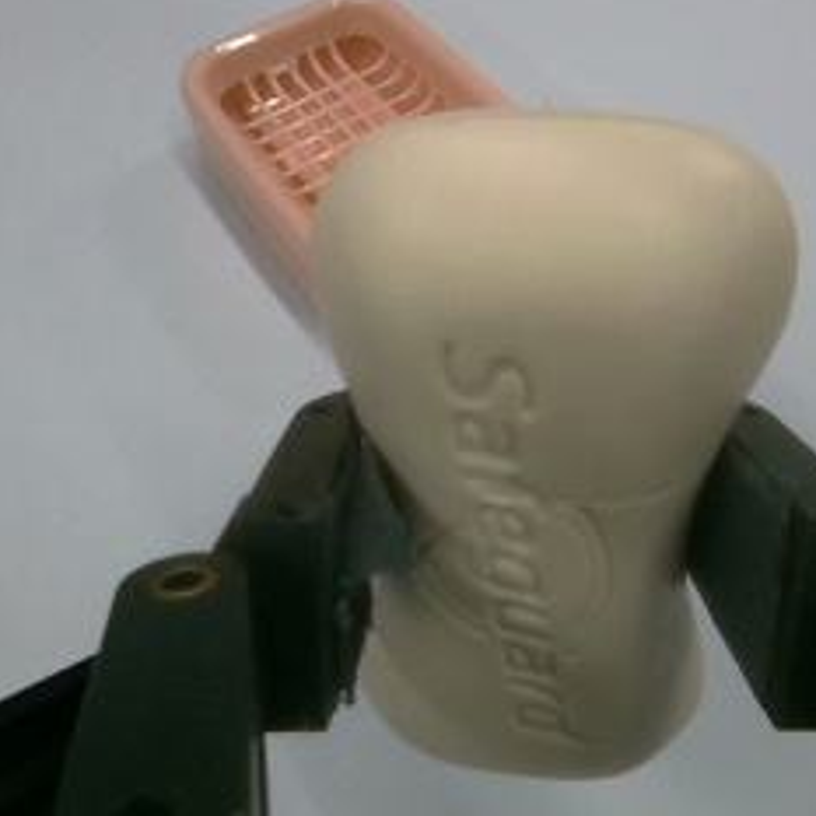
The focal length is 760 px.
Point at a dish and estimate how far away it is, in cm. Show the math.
Location: (320, 110)
Edges: (222, 208), (413, 17)
Size in the image = √((413 − 222)² + (208 − 17)²) = 270 px
Actual size ≈ 9.8 cm
Depth = focal length × actual size / size in the image = 760 × 9.8 / 270 = 27.6 cm
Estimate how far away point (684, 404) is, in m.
0.077
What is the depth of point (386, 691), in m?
0.104
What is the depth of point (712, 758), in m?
0.180
